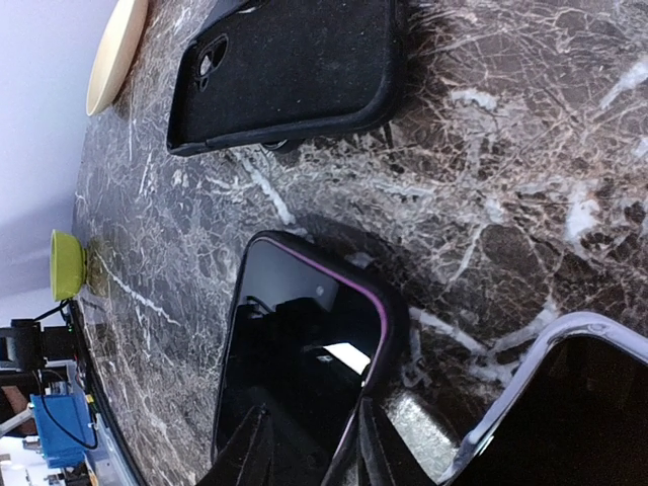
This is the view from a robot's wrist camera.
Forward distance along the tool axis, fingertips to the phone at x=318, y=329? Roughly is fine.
Roughly 1 in ahead of the tips.
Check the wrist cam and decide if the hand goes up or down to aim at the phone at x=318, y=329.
That's a move up.
